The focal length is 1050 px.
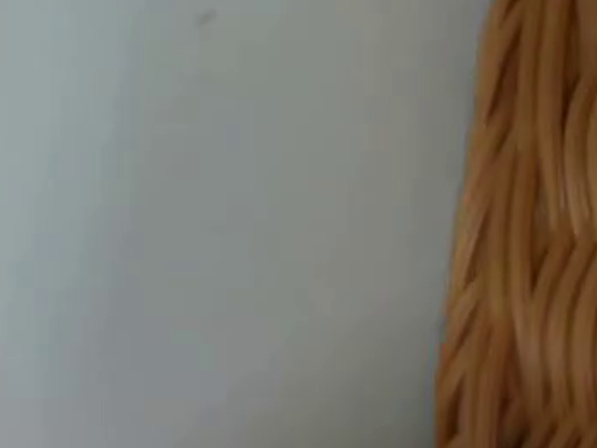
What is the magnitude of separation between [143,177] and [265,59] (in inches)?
0.93

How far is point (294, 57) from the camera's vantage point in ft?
0.487

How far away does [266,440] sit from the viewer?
15.6cm

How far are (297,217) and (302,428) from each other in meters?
0.032

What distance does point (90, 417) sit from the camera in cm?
14.8

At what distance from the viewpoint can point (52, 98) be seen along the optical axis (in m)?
0.141

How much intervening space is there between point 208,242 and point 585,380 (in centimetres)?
5.4

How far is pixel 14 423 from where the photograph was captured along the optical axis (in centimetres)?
14.4

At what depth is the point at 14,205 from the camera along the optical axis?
0.141 meters

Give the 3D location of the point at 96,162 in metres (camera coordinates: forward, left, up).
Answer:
(0.143, 0.028, 0.008)

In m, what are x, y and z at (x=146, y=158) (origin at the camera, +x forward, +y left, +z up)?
(0.144, 0.021, 0.009)

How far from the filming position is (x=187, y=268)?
0.487 feet

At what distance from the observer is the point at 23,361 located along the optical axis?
14.4 cm

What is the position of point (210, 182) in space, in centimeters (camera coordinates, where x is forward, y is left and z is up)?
(14.7, 1.2, 0.6)

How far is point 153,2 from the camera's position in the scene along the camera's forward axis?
141mm

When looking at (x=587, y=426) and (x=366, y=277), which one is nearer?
(x=587, y=426)

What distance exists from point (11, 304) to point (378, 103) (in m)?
0.059

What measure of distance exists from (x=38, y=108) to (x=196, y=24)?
0.079ft
